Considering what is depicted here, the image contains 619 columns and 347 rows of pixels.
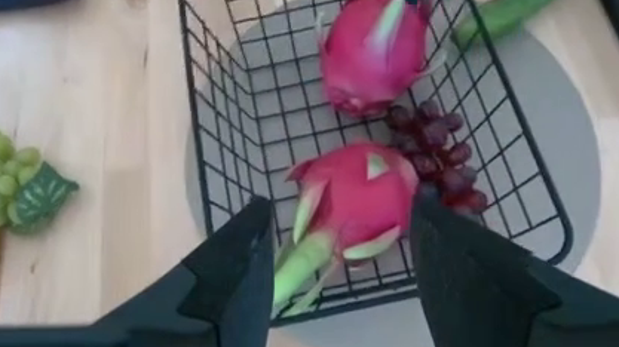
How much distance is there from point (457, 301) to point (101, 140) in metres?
0.454

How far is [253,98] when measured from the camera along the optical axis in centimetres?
47.4

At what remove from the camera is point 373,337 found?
397 mm

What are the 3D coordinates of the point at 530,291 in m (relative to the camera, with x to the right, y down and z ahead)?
(0.030, 0.016, 0.066)

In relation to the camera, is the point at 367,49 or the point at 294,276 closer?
the point at 294,276

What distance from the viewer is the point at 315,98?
0.472 meters

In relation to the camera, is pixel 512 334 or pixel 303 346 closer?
pixel 512 334

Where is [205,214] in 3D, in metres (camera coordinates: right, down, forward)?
(-0.067, 0.026, 0.308)

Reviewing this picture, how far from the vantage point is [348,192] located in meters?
0.338

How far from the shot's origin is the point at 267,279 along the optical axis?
9.1 cm

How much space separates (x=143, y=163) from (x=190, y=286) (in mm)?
420

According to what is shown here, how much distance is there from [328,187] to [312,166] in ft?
0.097

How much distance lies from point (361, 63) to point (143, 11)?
0.277 meters

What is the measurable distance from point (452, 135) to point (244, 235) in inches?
15.50

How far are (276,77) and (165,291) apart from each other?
43.4cm

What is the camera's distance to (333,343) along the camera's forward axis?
39.6cm

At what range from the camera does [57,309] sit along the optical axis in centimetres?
41.8

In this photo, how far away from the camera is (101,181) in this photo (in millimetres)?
456

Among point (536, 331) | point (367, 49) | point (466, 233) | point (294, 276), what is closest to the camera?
point (536, 331)

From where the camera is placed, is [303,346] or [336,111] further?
[336,111]

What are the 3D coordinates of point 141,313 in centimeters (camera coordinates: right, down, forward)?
(-2.1, 1.7, 5.9)

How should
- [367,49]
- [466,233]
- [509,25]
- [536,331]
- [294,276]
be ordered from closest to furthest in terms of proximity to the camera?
[536,331], [466,233], [294,276], [367,49], [509,25]

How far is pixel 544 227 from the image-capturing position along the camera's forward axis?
1.372 feet
